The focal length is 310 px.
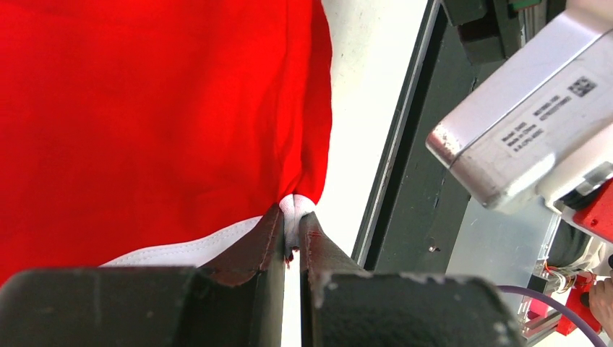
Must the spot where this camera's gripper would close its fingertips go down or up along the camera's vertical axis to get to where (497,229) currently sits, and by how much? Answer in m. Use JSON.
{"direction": "down", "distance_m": 0.055}

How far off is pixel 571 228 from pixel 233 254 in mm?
963

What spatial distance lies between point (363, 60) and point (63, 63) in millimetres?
164

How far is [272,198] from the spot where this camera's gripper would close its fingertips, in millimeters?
28

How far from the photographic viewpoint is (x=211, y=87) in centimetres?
15.1

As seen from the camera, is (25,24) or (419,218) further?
(419,218)

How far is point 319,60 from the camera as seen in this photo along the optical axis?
0.175m

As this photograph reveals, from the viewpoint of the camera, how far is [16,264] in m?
0.124

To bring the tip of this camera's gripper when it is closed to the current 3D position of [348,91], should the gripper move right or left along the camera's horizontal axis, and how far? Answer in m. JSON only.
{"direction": "right", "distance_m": 0.034}

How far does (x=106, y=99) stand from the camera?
0.423 feet

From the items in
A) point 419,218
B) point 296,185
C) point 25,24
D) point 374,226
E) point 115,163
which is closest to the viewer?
point 25,24

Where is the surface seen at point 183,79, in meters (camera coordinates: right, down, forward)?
(-0.056, -0.045, 0.144)

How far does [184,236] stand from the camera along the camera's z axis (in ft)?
0.530

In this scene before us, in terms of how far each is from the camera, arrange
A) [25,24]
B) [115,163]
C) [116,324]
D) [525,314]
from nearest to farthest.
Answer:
[116,324] < [25,24] < [115,163] < [525,314]

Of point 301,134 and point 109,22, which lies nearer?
point 109,22

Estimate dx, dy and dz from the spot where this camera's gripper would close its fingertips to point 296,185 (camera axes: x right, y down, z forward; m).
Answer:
(0.000, -0.013, 0.019)

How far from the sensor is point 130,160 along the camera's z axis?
5.47 inches

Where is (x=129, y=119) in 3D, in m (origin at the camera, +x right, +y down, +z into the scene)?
(-0.077, -0.025, 0.135)

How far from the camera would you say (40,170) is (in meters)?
0.122

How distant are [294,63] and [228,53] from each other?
36 mm

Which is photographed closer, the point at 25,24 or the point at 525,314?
the point at 25,24

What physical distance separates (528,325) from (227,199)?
0.768m

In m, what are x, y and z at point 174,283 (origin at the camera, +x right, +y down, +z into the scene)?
(-0.014, 0.011, 0.032)

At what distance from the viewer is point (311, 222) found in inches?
4.56

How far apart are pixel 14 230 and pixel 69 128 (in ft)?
0.147

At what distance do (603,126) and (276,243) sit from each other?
0.085 metres

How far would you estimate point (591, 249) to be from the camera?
825 millimetres
